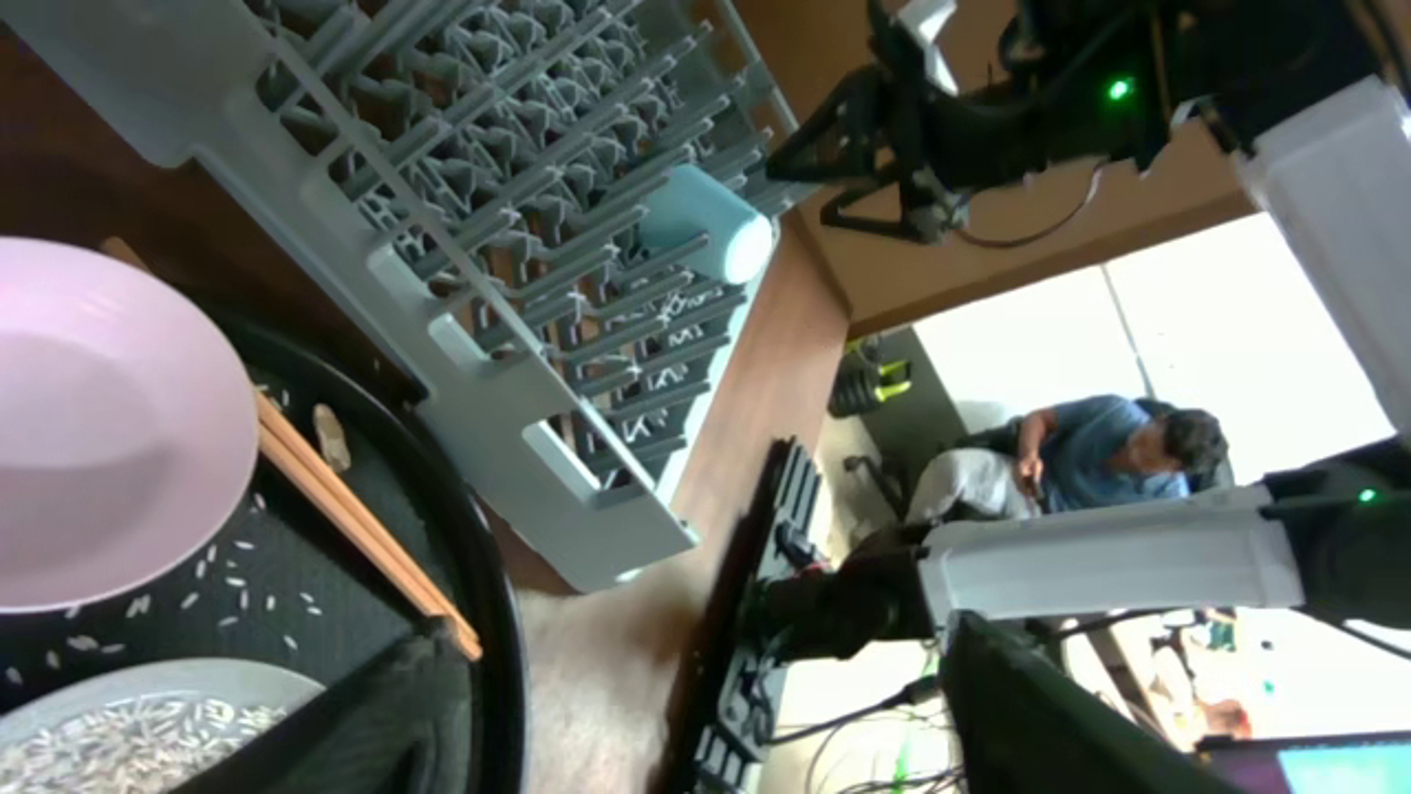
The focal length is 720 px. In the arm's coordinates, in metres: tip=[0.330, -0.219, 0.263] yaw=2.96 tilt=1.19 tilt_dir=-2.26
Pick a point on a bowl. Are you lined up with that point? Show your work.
Bowl: pixel (128, 422)
Spot straight below the gripper: (104, 720)
Offset right in the picture ≈ -0.027 m (measured parallel to the ground, though from here the point appears right of the landing spot)
Offset up in the picture ≈ 0.104 m
Picture right, in the arm's axes = (cos(yaw), sin(yaw)) = (cos(2.96), sin(2.96)) = (-0.984, 0.181)
Picture up, in the arm's axes = (-sin(yaw), cos(yaw)) = (-0.181, -0.984)
Move = offset right × picture right + offset up × picture up = -0.027 × (-0.984, 0.181) + 0.104 × (-0.181, -0.984) = (0.008, -0.107) m
Target = tip + move = (0.330, -0.219) + (0.008, -0.107) = (0.338, -0.326) m
Distance to move = √(0.008² + (-0.107)²) = 0.107 m
Lined up (within 0.02 m)? 0.107 ≥ 0.02, so no
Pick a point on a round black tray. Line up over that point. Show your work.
Round black tray: pixel (287, 554)
Spot straight below the gripper: (104, 720)
Offset right in the picture ≈ 0.046 m
Offset up in the picture ≈ 0.070 m
Picture right, in the arm's axes = (cos(yaw), sin(yaw)) = (cos(2.96), sin(2.96)) = (-0.984, 0.181)
Picture up, in the arm's axes = (-sin(yaw), cos(yaw)) = (-0.181, -0.984)
Move = offset right × picture right + offset up × picture up = 0.046 × (-0.984, 0.181) + 0.070 × (-0.181, -0.984) = (-0.058, -0.061) m
Target = tip + move = (0.330, -0.219) + (-0.058, -0.061) = (0.272, -0.280) m
Distance to move = √((-0.058)² + (-0.061)²) = 0.084 m
Lined up before the move (within 0.02 m)? 0.084 ≥ 0.02, so no
